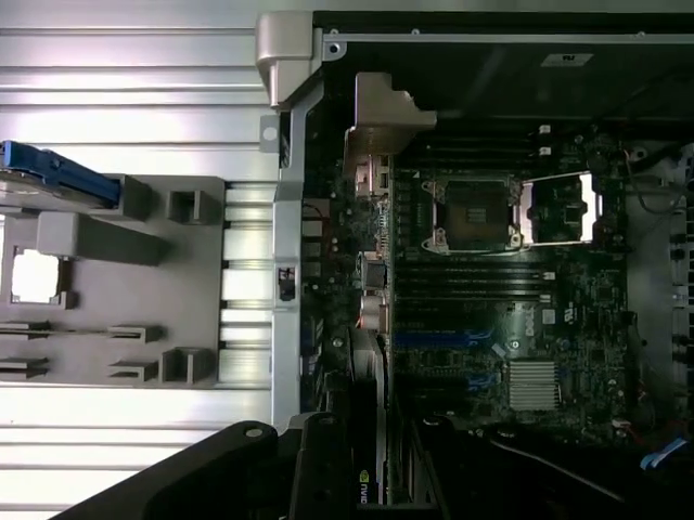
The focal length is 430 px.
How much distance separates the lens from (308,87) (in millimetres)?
271

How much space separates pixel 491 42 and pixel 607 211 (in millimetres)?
231

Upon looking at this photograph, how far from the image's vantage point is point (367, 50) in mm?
272

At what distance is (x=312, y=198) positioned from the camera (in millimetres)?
378

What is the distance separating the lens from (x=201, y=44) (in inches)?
17.17

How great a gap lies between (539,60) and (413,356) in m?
0.263

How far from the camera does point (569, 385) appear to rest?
396mm

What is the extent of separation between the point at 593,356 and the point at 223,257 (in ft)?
1.202

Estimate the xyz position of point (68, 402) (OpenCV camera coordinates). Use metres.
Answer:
(-0.276, 0.137, 0.420)

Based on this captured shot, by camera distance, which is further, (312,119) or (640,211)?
(640,211)

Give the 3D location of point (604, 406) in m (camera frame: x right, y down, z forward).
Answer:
(0.242, 0.133, 0.395)

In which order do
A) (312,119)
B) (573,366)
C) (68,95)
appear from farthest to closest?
1. (68,95)
2. (573,366)
3. (312,119)

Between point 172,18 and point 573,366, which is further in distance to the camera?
point 172,18

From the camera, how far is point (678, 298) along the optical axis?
412mm

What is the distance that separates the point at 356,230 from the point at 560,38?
0.218m

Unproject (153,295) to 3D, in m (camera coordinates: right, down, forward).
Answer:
(-0.189, 0.030, 0.418)

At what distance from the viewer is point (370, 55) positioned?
28.1 cm

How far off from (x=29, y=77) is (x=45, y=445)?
378 mm

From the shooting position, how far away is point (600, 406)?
15.55 inches

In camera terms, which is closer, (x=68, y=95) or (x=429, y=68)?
(x=429, y=68)

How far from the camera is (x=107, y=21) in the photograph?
0.441 m

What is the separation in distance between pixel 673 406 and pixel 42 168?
56.3cm

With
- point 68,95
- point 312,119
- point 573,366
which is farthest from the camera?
point 68,95
